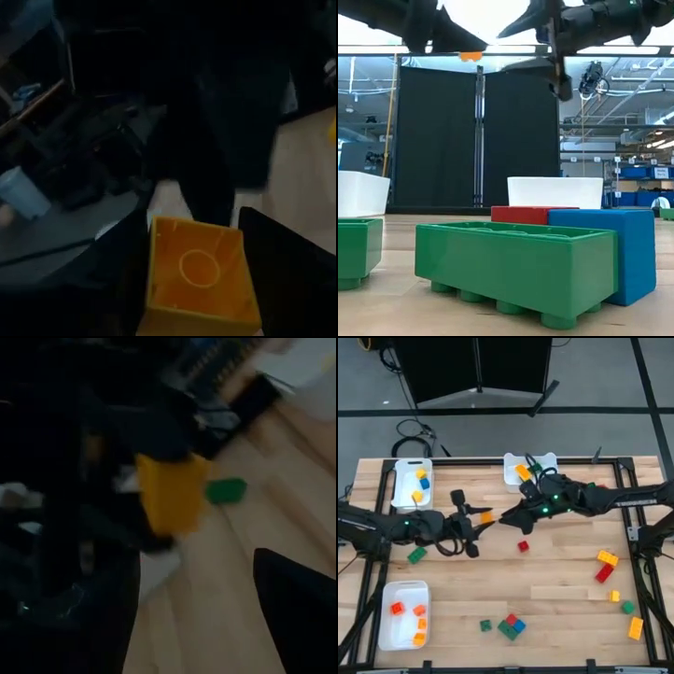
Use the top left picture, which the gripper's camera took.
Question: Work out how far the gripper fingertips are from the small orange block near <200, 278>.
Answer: 1.0 inches

